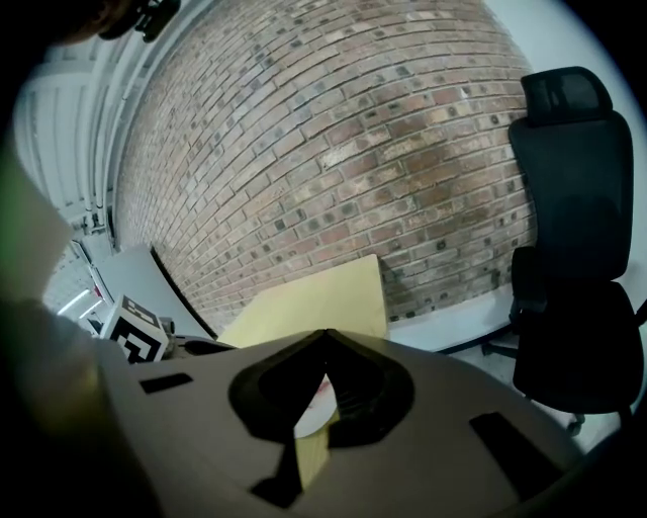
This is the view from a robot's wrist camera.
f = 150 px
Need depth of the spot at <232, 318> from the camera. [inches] Maybe 39.0 inches.
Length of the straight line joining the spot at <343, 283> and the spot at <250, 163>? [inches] Around 21.9 inches.
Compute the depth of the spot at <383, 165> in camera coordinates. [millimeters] Roughly 418 millimeters from the viewpoint.
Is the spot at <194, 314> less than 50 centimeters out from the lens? no
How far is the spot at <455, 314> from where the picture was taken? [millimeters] About 550 millimeters.
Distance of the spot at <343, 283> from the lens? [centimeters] Approximately 45.7 centimeters.
